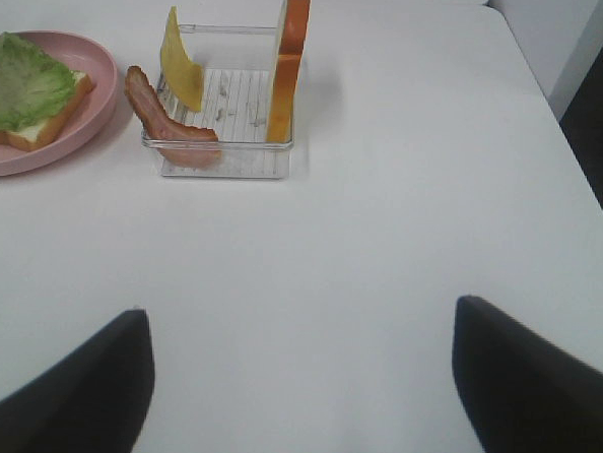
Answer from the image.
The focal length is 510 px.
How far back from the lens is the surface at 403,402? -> 34.9 centimeters.
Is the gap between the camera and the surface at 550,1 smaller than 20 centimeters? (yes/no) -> No.
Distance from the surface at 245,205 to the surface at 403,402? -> 20.8 centimeters.
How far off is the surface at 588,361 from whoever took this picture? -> 37.2 centimeters.
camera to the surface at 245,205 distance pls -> 45.0 centimeters.
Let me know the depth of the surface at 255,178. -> 47.0 centimeters.
